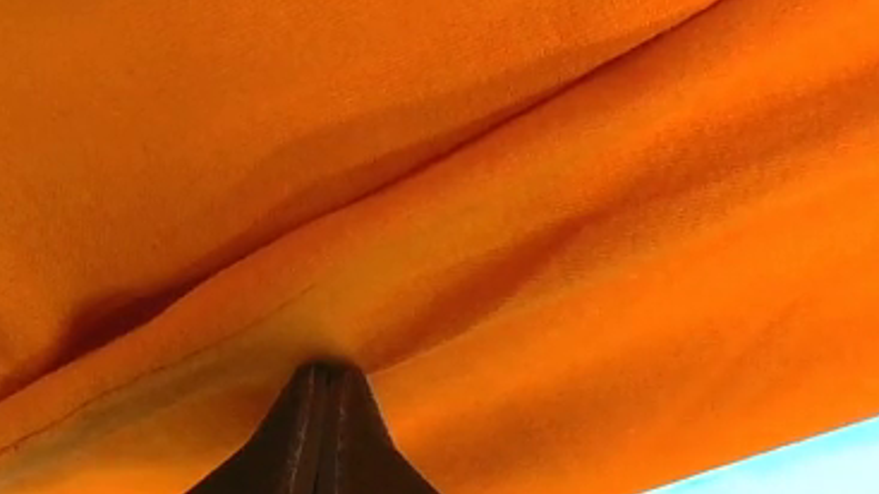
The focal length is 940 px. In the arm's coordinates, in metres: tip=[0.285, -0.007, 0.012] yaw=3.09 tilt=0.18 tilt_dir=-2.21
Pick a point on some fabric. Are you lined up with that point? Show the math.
Fabric: at (621, 68)
Spot straight below the gripper: (330, 388)
Offset right in the picture ≈ 0.035 m
Offset up in the picture ≈ 0.059 m
Picture right, in the arm's axes = (cos(yaw), sin(yaw)) = (cos(3.09), sin(3.09)) = (-0.999, 0.052)
Picture up, in the arm's axes = (-sin(yaw), cos(yaw)) = (-0.052, -0.999)
Move = offset right * picture right + offset up * picture up = 0.035 * (-0.999, 0.052) + 0.059 * (-0.052, -0.999) = (-0.038, -0.057) m
New position = tip + move = (0.285, -0.007) + (-0.038, -0.057) = (0.247, -0.064) m
Length of the move = sqrt((-0.038)^2 + (-0.057)^2) = 0.069 m
Lined up (within 0.02 m)? 0.069 >= 0.02, so no
